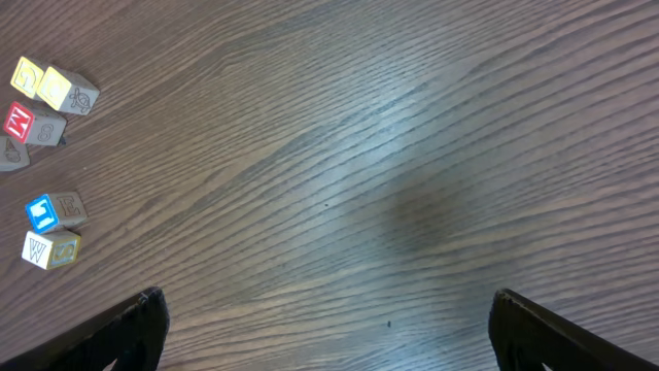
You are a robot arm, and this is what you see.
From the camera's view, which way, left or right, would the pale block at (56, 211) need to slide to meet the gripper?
right
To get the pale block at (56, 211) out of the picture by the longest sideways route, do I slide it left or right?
right
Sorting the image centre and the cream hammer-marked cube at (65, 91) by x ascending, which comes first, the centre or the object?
the object
